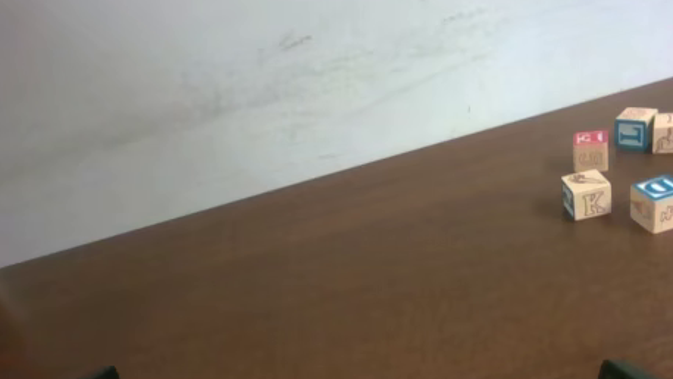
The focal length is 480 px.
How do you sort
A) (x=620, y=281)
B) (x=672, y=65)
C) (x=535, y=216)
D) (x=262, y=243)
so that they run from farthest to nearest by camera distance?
(x=672, y=65), (x=262, y=243), (x=535, y=216), (x=620, y=281)

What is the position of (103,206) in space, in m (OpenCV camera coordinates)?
(-0.308, 0.023, 0.648)

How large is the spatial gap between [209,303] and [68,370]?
13.2 cm

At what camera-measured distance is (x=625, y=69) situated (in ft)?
1.911

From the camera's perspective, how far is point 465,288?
0.362m

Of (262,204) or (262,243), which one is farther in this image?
(262,204)

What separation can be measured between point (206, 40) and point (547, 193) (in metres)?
0.406

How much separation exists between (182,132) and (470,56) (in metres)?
0.364

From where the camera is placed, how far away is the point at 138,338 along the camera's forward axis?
43.5 centimetres

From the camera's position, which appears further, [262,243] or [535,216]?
[262,243]

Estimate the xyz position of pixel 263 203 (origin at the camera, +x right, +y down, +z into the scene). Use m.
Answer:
(-0.092, 0.019, 0.615)

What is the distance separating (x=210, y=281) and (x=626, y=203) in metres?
0.395

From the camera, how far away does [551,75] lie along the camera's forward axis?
58.5 centimetres

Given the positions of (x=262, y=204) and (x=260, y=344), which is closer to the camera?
(x=260, y=344)

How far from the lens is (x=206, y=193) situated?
2.111 ft

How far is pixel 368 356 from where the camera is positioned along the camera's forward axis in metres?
0.331

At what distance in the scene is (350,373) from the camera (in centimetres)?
32.1

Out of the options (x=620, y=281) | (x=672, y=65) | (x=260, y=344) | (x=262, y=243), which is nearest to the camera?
(x=620, y=281)

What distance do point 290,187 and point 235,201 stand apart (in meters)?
0.076

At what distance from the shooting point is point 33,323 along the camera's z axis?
1.697 ft

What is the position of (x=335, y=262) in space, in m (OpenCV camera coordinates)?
(0.000, 0.069, 0.448)

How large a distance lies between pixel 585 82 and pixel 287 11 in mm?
375

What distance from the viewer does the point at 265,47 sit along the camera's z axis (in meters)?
0.567
